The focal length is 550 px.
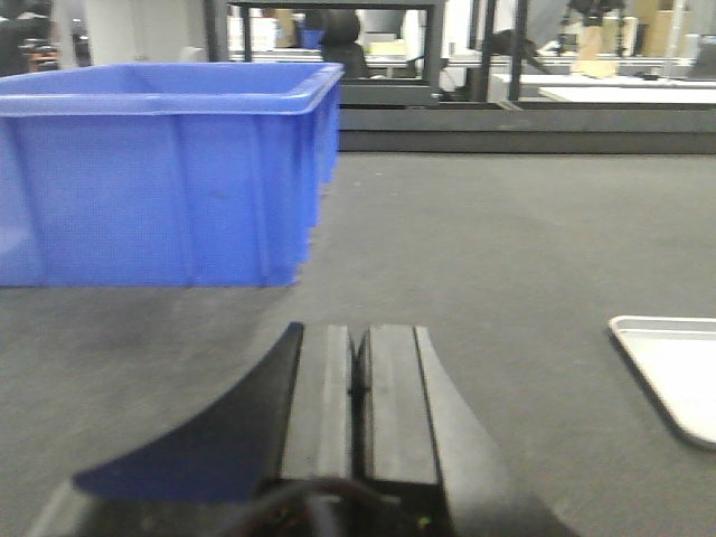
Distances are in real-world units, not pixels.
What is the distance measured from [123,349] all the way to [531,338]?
300 mm

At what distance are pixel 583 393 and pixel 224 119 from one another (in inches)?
12.64

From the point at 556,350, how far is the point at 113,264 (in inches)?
14.55

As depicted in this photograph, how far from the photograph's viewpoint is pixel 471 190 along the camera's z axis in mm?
814

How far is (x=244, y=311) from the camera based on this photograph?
0.452 metres

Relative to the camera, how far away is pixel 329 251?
0.582m

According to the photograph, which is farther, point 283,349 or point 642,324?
point 642,324

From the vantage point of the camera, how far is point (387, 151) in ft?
3.562

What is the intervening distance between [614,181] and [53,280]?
78.6 centimetres

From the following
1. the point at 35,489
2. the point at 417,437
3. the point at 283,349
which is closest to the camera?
the point at 417,437

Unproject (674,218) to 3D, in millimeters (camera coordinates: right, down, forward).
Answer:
(413, -32, 701)

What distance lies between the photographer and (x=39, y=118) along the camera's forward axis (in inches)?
16.70

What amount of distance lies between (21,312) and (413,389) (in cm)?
44.9

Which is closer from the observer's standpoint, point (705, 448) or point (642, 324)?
point (705, 448)

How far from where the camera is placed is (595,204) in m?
0.756

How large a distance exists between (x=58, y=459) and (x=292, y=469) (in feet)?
0.916

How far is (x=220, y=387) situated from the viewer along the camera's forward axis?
0.355 m

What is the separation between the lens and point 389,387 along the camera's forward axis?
9.4 cm

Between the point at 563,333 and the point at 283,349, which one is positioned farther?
the point at 563,333

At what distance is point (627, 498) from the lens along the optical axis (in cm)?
27.4

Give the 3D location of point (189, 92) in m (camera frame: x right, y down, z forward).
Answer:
(-0.246, -0.241, 0.879)

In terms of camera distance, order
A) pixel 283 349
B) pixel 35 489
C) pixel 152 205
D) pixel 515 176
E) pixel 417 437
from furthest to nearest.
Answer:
1. pixel 515 176
2. pixel 152 205
3. pixel 35 489
4. pixel 283 349
5. pixel 417 437

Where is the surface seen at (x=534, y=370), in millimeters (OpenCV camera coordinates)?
(129, 86, 379)
